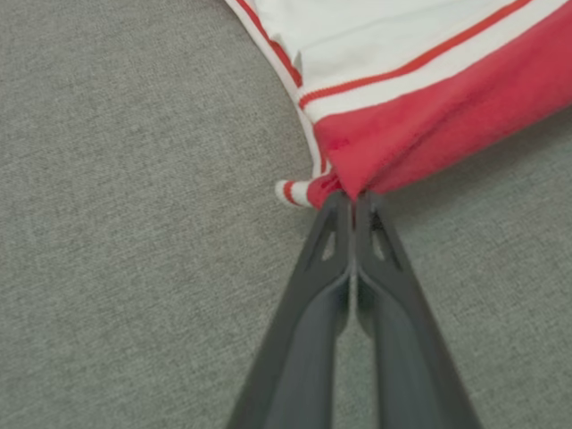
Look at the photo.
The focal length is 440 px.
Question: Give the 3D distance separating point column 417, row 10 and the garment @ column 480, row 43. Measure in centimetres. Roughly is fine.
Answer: Approximately 4 cm.

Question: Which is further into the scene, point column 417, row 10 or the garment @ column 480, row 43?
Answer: Point column 417, row 10.

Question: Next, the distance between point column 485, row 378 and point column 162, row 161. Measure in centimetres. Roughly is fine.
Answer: Approximately 13 cm.

